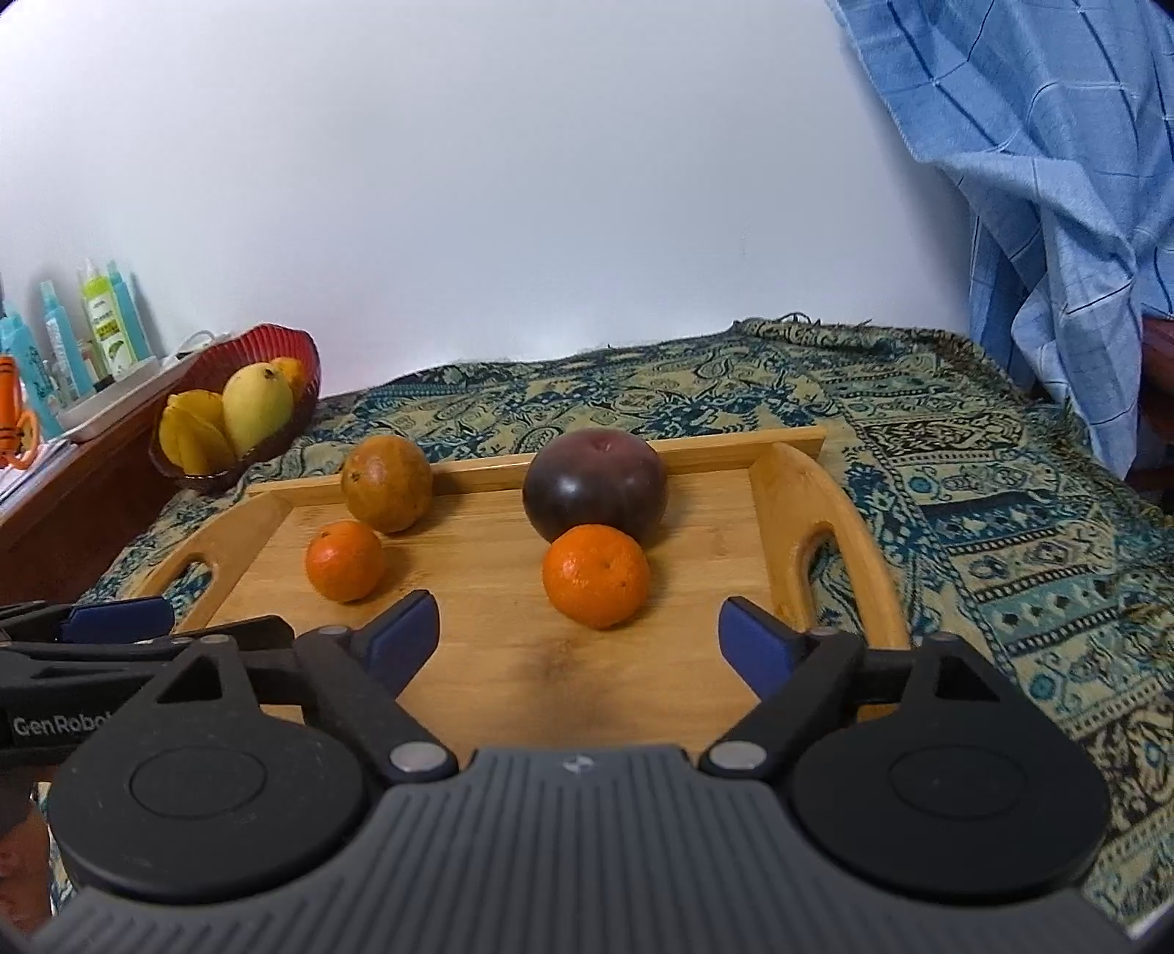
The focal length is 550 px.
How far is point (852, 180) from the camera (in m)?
0.51
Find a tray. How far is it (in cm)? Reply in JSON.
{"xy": [515, 674], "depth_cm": 20.1}
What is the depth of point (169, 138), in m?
0.52
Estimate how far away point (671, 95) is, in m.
0.49
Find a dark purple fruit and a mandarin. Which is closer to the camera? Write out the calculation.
Dark purple fruit: pixel (593, 475), depth ≈ 23.1 cm
Mandarin: pixel (596, 574), depth ≈ 19.8 cm
Depths: 19.8 < 23.1
Closer to the camera: mandarin
